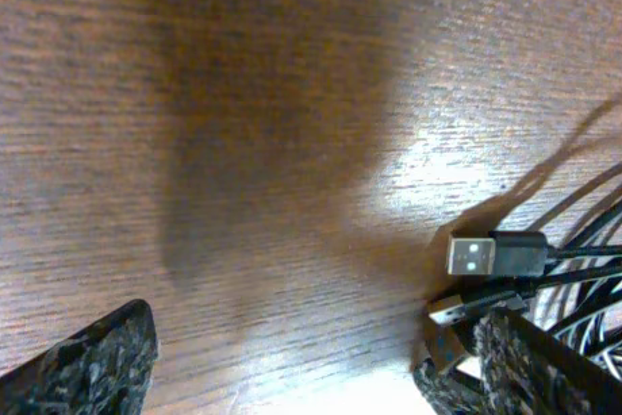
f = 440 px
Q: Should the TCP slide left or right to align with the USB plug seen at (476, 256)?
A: Pretty sure it's right.
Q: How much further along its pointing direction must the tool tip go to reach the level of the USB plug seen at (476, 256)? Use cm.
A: 4.3 cm forward.
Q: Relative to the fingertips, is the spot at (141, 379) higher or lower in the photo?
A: The spot at (141, 379) is lower in the photo.
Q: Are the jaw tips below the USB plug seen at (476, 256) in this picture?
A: Yes.
